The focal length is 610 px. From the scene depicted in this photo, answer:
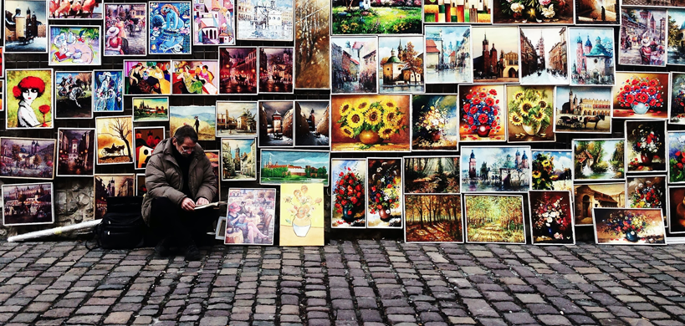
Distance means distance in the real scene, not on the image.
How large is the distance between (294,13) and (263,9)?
0.37 m

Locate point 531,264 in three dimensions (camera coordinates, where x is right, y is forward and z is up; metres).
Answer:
(1.89, 6.13, -1.02)

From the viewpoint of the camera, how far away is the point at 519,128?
715 cm

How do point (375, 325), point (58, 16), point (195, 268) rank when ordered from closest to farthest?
point (375, 325), point (195, 268), point (58, 16)

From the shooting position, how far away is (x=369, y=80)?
705cm

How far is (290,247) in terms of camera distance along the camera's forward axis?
6765mm

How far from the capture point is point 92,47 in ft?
22.6

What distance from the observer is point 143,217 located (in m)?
6.46

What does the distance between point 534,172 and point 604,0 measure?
2160mm

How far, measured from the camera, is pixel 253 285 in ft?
17.3

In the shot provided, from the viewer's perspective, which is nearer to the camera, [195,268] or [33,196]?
[195,268]

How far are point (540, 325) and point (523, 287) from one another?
3.16 feet

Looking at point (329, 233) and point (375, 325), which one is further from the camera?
point (329, 233)

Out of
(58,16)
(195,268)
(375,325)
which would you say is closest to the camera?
(375,325)

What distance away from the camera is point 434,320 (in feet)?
14.7

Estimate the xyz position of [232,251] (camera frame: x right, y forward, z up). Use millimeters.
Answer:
(-1199, 6560, -957)

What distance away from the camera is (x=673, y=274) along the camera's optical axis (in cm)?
587

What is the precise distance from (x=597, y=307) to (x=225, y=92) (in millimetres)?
4436

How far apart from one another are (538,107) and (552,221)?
134 centimetres

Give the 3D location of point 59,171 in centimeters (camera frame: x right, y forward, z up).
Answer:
(-327, 694, -10)

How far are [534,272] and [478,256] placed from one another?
0.73 metres

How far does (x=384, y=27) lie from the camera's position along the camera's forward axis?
7.06 metres

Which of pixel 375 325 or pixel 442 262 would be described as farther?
pixel 442 262
